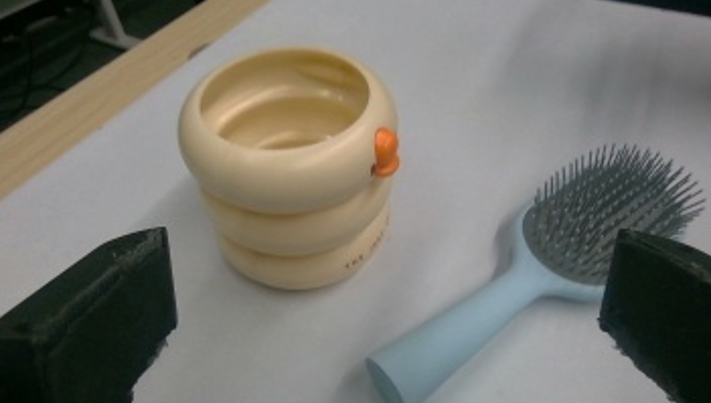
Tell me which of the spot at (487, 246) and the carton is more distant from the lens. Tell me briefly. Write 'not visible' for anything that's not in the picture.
not visible
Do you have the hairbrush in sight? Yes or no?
Yes.
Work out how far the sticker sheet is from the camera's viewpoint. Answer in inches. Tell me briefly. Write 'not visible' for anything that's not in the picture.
not visible
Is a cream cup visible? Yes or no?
Yes.
